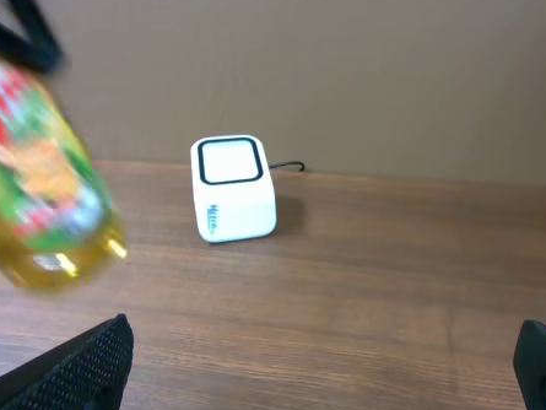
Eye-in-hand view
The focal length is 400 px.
**Question:** How much further along its pointing direction must the tool tip go to reach the level of the yellow bottle at (21, 188)?
A: 4.5 centimetres
B: 9.2 centimetres
**Answer:** B

**Question:** What lateral correction lines the TCP up with the yellow bottle at (21, 188)?
A: 13.8 centimetres to the left
B: 13.8 centimetres to the right
**Answer:** A

